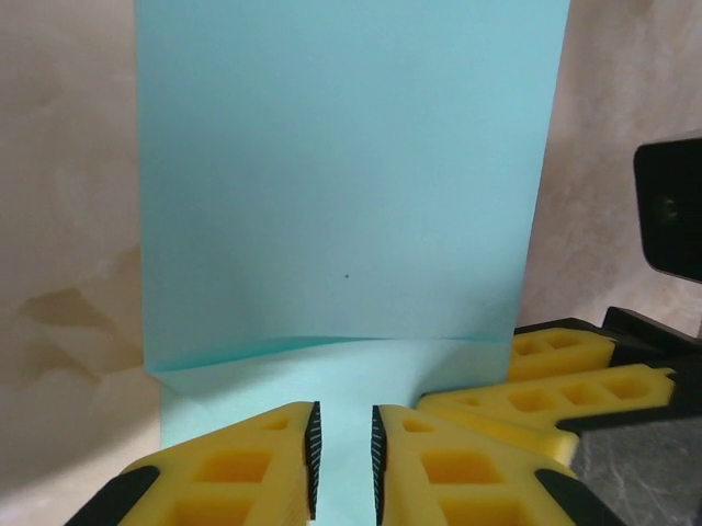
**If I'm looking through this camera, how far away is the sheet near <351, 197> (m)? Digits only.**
0.112

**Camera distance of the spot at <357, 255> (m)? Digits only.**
0.117

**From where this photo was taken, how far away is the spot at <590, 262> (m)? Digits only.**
0.204

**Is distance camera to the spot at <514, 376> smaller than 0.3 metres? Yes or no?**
Yes.

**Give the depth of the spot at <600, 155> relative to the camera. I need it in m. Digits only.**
0.185

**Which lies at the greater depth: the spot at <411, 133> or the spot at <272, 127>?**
spot at <411, 133>

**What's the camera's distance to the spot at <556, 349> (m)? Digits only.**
0.130

